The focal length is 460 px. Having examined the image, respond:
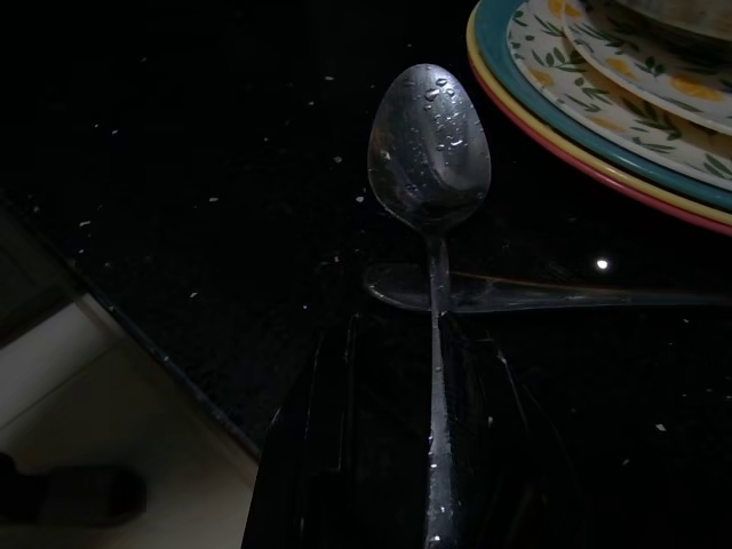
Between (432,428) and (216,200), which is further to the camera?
(216,200)

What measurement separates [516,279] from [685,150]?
0.068 meters

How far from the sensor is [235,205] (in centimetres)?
16.3

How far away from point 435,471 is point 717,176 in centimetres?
11.8

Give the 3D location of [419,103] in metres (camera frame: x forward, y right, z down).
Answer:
(0.137, 0.016, -0.053)

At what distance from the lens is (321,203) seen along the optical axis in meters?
0.162

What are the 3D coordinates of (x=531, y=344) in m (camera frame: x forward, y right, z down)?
(0.126, 0.046, 0.019)

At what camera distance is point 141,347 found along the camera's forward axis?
0.432 ft

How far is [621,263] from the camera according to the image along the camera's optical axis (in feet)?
0.463

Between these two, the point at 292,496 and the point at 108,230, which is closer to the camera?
the point at 292,496

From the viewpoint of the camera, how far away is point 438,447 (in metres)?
0.084

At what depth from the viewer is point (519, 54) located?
0.170 meters

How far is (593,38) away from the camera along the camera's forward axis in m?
0.178

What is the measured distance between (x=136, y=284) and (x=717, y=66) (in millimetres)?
220

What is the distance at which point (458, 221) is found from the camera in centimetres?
13.8

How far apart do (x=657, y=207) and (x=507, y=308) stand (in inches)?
2.03

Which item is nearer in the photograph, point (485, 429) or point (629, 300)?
point (485, 429)
